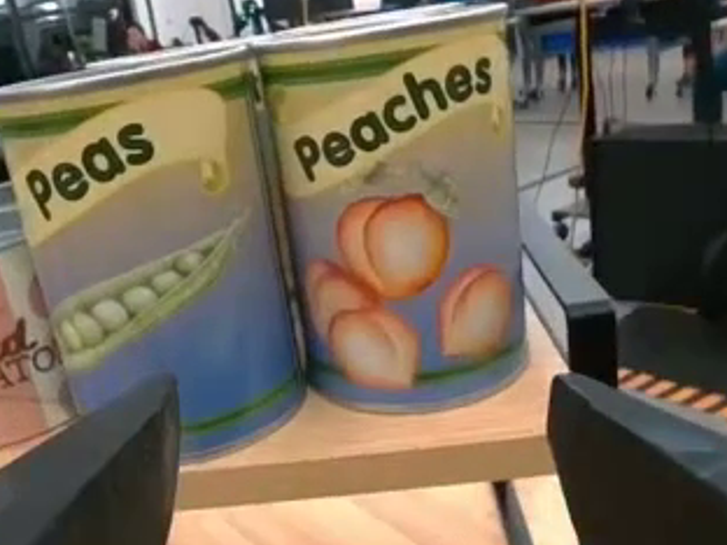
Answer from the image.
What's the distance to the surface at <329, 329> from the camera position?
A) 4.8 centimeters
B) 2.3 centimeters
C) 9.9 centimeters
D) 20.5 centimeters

D

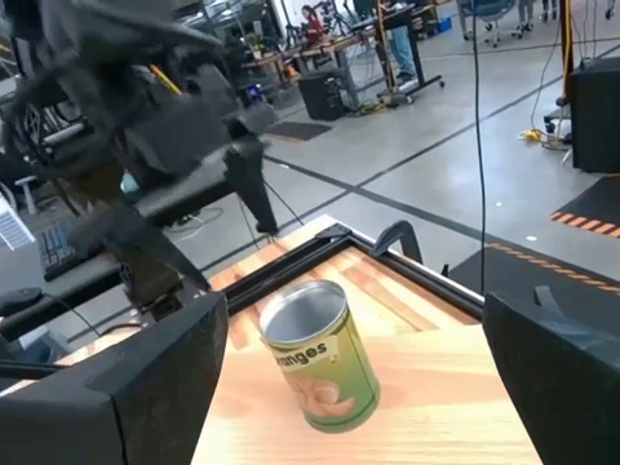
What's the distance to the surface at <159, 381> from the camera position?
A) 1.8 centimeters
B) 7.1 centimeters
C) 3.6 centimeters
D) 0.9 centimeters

B

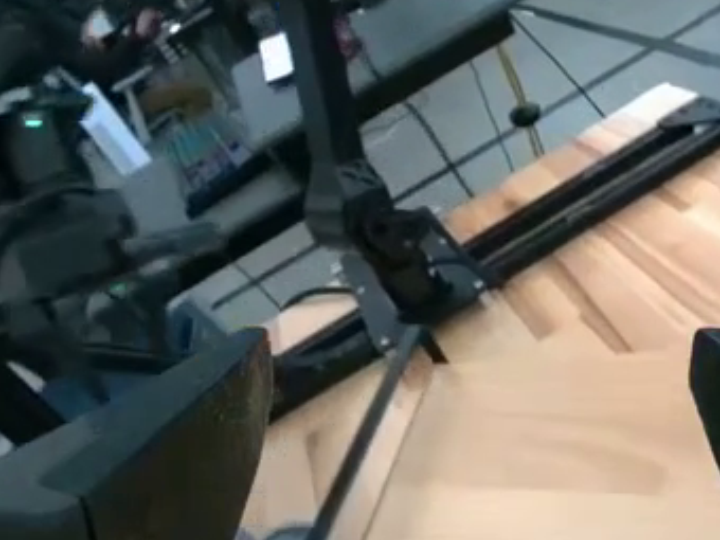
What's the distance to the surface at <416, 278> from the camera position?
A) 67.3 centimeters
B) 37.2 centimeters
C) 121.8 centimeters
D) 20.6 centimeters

A

